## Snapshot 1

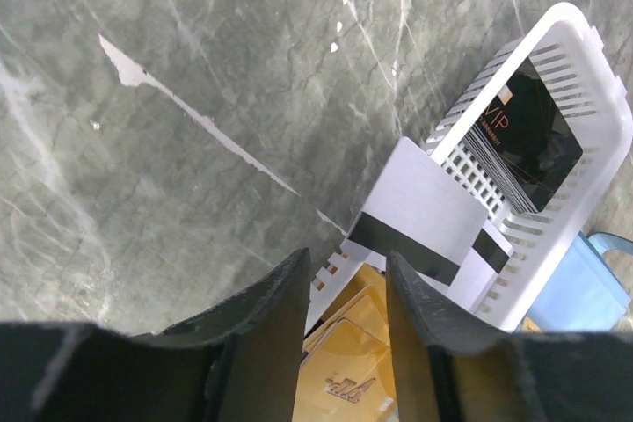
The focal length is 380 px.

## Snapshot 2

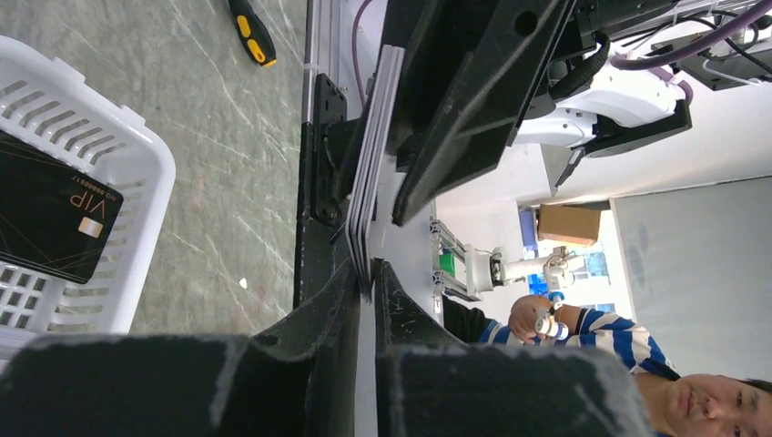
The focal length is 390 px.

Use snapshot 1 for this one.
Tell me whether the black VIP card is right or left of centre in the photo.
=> right
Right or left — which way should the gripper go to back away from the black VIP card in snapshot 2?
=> right
